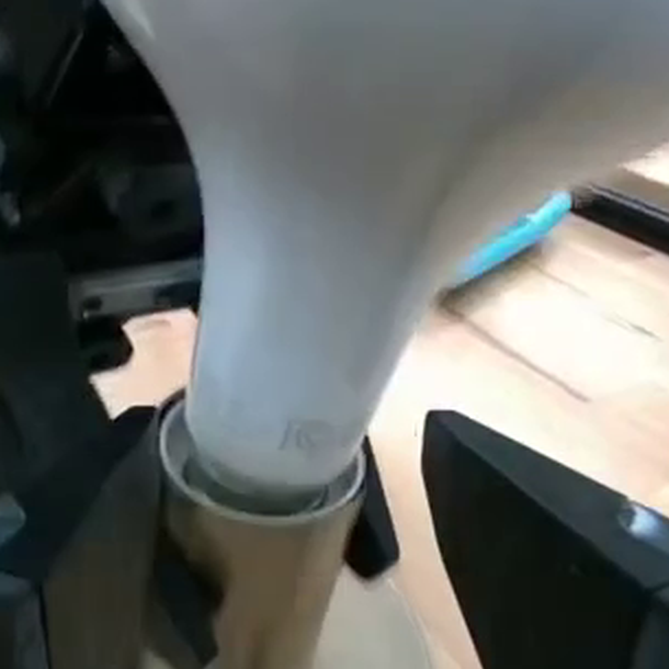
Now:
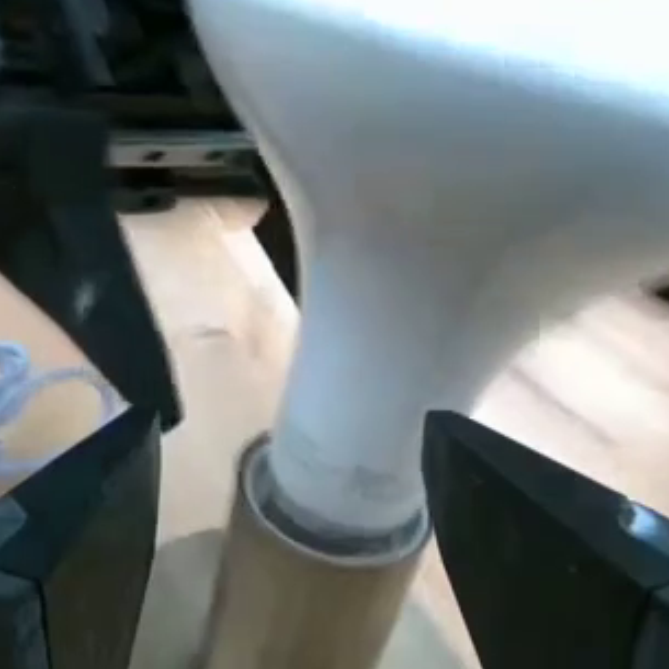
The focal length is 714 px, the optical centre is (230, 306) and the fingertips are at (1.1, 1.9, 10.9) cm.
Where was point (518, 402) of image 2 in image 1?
[483, 362]
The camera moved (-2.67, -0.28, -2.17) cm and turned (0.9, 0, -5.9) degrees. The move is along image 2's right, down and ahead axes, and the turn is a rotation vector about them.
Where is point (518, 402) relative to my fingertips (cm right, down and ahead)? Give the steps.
Match in image 1: (483, 362)
Lens distortion: small
Corrected for the turn = (483, 362) rotated by (-0.9, 0, 5.9) degrees = (476, 399)
Parallax in x = 476 - 518 = -42 px
Pixels from centre = 476 - 230 = 246 px
Depth = (focal length × move right - pixels from centre × move ahead) / parallax = (714 × (-2.67) - 246 × (-2.17)) / (-42) = (-1906.38 - (-533.82)) / (-42) = -1372.56 / (-42) = 32.7 cm
Right of the camera = (x - centre x) × depth / focal length = (518 - 230) × 32.7 / 714 = 13.2 cm
Down from the camera = (y - centre y) × depth / focal length = (402 - 306) × 32.7 / 714 = 4.4 cm
Offset = (right, down, depth) - fingertips = (13.2, 4.4, 32.7) - (1.1, 1.9, 10.9) = (12.1, 2.5, 21.8) cm
If I closed now, would that point be between the fingertips? no
